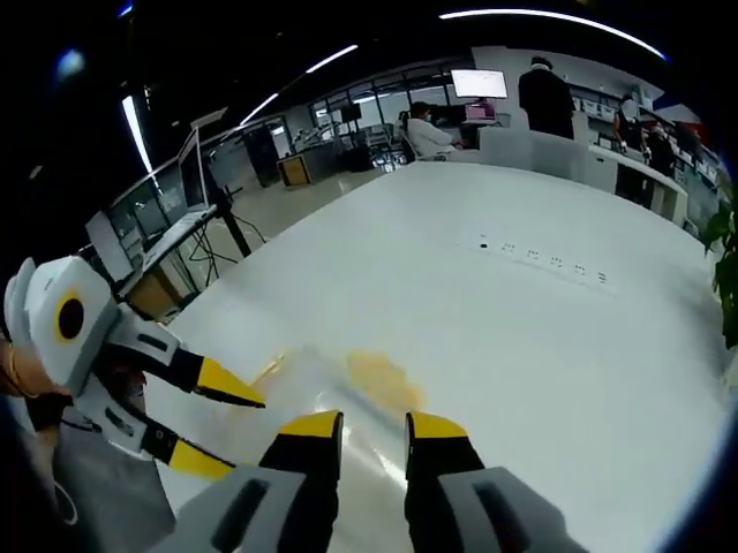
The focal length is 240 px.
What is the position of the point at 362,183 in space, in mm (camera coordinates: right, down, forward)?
(-122, -1674, 3369)

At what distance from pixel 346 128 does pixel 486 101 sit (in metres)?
3.271

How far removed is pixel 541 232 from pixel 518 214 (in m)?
0.083

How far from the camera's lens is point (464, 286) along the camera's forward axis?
302mm

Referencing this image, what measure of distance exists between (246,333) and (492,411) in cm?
33.5

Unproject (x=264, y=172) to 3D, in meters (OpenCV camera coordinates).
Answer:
(-2.646, -3.074, 5.077)

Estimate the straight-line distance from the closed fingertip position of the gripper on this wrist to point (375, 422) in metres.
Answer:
0.091

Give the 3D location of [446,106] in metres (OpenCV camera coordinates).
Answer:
(1.453, -3.612, 3.426)

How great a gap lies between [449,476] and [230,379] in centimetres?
13.9

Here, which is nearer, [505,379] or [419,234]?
[505,379]

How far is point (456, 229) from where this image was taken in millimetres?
418

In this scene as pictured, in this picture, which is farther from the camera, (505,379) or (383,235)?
(383,235)

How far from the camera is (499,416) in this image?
0.170m

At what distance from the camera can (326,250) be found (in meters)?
0.464

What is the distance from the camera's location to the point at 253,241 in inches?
105.59

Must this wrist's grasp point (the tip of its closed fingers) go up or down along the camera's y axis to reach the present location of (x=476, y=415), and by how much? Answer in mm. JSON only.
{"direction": "down", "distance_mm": 49}

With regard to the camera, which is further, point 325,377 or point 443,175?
point 443,175

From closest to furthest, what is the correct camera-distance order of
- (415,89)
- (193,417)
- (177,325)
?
(193,417) < (177,325) < (415,89)

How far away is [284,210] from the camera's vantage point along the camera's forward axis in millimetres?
3300

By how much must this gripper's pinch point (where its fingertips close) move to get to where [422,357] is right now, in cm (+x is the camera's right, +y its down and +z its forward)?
(4.1, 0.8, 11.0)

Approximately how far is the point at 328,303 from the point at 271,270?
19.7 centimetres

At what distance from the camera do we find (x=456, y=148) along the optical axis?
186.7cm

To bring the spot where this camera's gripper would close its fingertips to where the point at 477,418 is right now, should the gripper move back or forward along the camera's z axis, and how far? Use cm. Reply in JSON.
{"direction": "forward", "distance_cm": 4.7}

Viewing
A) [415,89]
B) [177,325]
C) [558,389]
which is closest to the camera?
[558,389]

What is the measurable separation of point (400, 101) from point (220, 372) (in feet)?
18.962

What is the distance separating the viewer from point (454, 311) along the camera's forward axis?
27.4 cm

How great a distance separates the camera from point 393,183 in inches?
28.93
